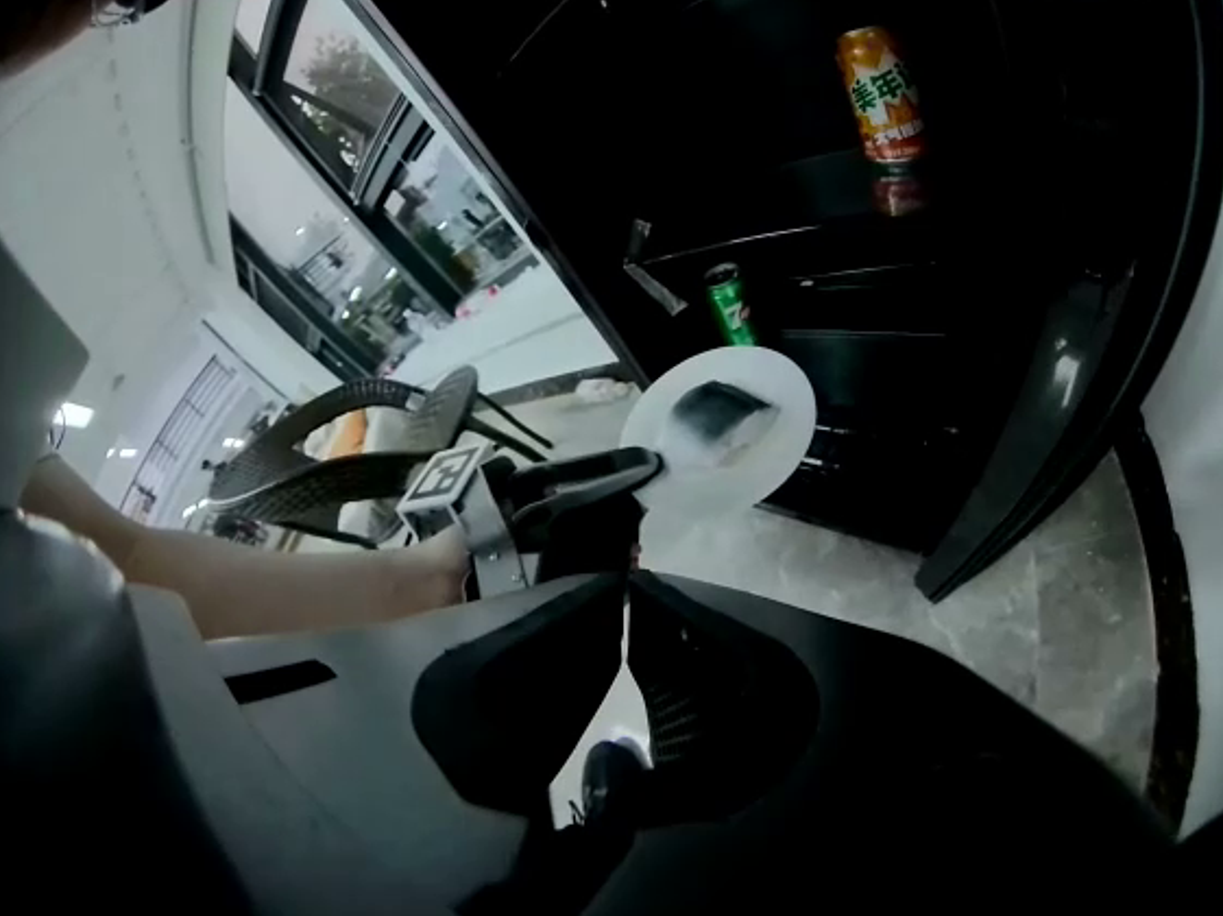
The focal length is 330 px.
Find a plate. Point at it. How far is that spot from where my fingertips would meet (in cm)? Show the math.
Where the fingertips would meet: at (606, 570), depth: about 10.7 cm
Plate: at (764, 446), depth: about 19.9 cm
Ahead = object depth - fingertip depth = 19.9 - 10.7 = 9.2 cm
Right of the fingertips: about 9.3 cm
Down from the fingertips: about -3.3 cm
Straight-line distance = sqrt(ahead^2 + right^2 + down^2) = sqrt(9.2^2 + 9.3^2 + (-3.3)^2) = 13.5 cm
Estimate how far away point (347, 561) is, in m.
0.162
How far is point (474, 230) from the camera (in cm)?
115.3
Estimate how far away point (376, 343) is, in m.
2.125
